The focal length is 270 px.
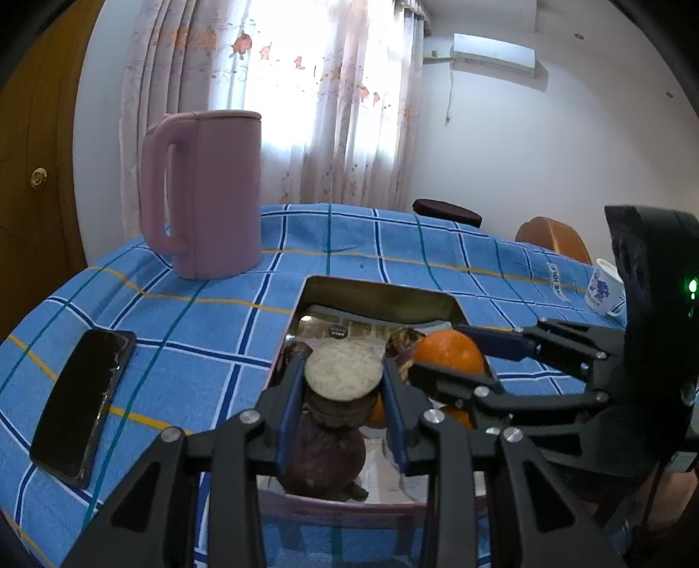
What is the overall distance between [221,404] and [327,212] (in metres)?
0.35

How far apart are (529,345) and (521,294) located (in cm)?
31.0

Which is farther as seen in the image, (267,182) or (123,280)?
(267,182)

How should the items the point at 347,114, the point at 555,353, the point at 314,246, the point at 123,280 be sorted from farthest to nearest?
the point at 347,114 > the point at 314,246 > the point at 123,280 > the point at 555,353

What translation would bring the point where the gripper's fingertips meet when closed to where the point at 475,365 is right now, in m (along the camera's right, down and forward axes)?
(0.078, 0.004, 0.008)

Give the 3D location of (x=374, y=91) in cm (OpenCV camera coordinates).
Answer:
(22.4, -142.9, 142.4)

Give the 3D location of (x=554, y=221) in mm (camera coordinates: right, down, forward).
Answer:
(1337, -487, 1229)

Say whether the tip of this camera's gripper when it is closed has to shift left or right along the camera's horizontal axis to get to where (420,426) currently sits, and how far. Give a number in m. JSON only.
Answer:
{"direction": "right", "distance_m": 0.025}

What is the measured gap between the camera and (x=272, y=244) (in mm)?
415

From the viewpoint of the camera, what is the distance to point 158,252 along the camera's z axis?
0.24 m

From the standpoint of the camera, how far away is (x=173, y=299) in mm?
262

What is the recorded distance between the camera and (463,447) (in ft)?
0.20

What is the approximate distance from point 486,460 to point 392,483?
9.5cm

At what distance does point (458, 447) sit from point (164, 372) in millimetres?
212

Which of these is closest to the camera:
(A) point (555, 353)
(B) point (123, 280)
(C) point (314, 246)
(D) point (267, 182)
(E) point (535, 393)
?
(A) point (555, 353)

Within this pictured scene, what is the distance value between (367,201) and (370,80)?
3.056ft

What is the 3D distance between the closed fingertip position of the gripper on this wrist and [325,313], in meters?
0.14

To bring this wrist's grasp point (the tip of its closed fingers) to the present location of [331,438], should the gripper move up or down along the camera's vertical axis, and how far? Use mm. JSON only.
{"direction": "down", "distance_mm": 28}

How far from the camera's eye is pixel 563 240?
3.580 ft

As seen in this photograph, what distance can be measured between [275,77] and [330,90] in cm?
34.3

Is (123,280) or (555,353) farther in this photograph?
(123,280)

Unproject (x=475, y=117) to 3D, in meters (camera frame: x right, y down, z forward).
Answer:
(1.252, -1.700, 1.847)

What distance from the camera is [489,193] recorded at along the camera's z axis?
2.10 m

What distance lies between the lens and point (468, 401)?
10.8cm

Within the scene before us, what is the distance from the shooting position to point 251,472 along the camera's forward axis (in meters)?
0.06

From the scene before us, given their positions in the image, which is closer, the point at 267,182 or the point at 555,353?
the point at 555,353

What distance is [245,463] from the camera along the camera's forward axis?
0.190ft
